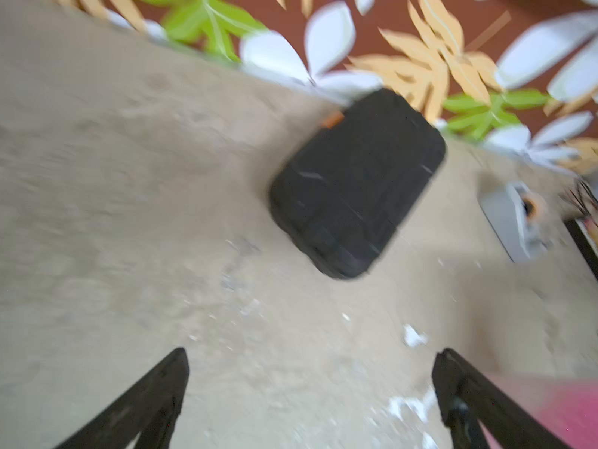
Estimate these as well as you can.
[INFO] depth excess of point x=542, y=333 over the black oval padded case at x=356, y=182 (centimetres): 8.5
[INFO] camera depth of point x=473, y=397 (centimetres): 7.3
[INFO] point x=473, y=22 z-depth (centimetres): 32.7
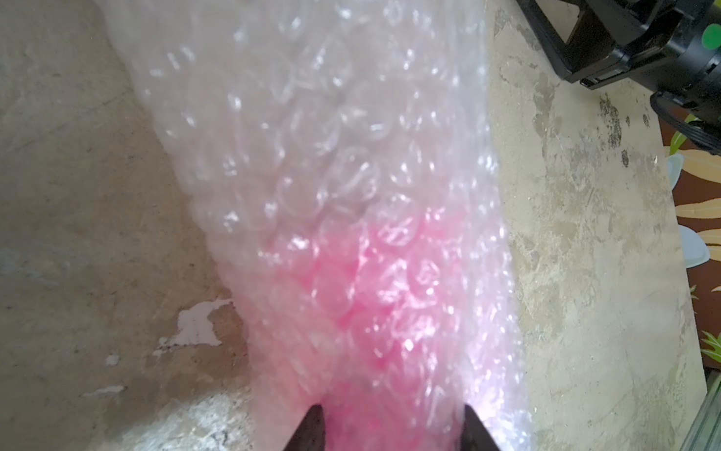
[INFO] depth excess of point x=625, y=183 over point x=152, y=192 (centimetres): 21.5
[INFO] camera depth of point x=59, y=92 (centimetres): 12.4
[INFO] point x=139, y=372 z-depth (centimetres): 12.3
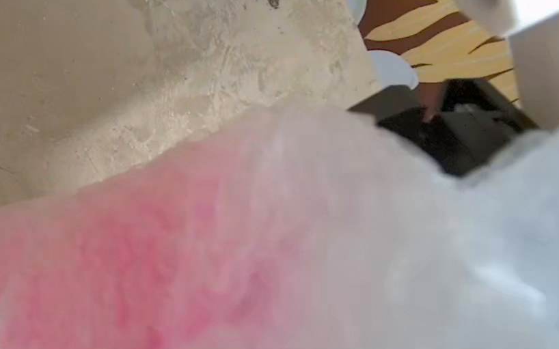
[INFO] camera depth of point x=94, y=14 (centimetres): 28.6
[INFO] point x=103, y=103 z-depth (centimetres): 28.2
